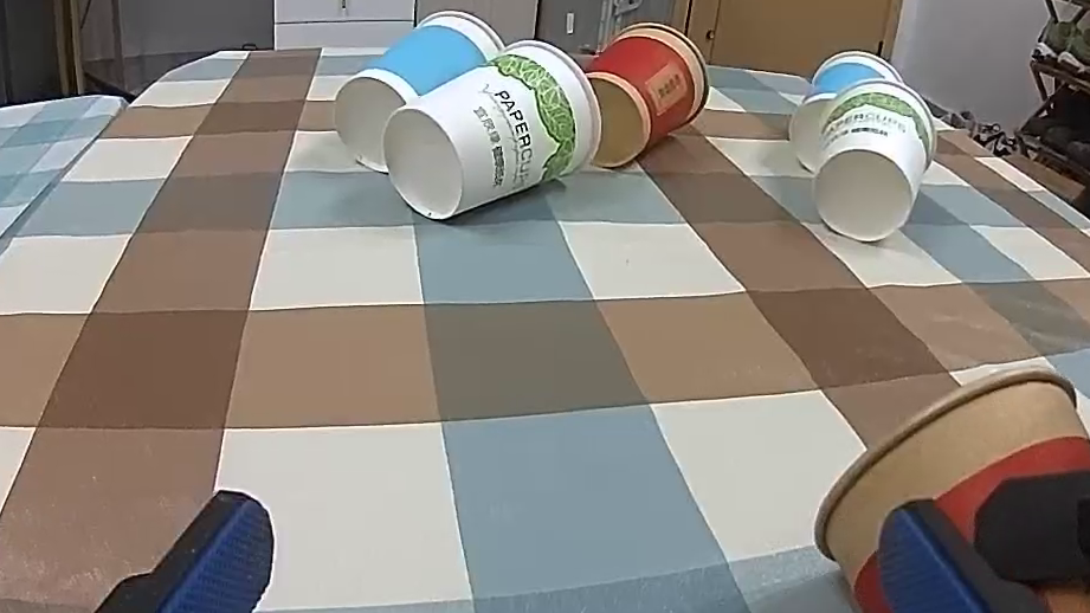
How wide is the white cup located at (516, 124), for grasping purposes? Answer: Roughly 5.8 centimetres.
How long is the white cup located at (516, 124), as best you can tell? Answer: around 10.2 centimetres
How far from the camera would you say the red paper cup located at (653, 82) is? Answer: Close to 38.9 centimetres.
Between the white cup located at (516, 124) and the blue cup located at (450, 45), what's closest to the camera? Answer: It looks like the white cup is nearer.
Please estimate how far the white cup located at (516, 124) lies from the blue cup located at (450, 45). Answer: Just about 8.7 centimetres.
